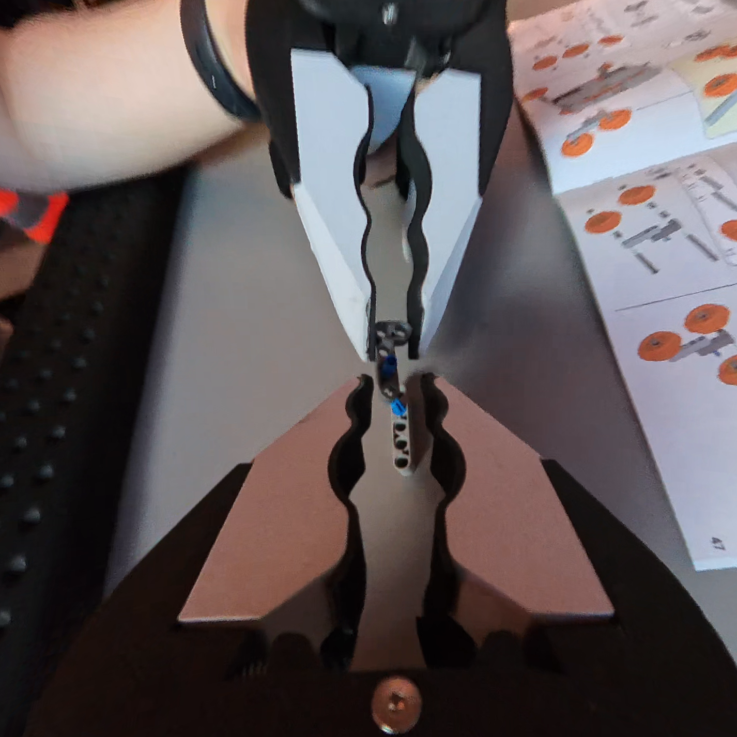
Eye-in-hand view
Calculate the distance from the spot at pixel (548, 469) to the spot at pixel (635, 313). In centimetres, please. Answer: 11.7 centimetres.
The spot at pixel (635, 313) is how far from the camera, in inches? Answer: 6.6 inches.
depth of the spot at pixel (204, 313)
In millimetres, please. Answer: 269 millimetres.
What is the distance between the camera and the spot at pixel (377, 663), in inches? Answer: 5.3 inches.
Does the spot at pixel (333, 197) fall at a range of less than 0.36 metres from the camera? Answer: Yes.
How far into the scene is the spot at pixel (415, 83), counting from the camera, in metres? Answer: 0.176 metres.
